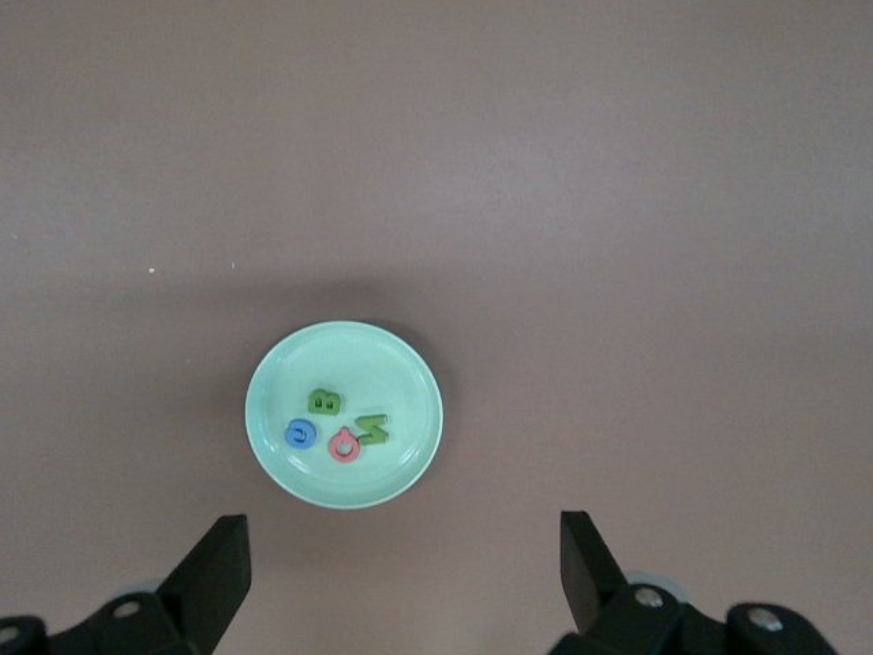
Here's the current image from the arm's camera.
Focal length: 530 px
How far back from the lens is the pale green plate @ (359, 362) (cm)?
roughly 54.2 centimeters
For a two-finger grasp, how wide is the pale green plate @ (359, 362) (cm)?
roughly 19.8 centimeters
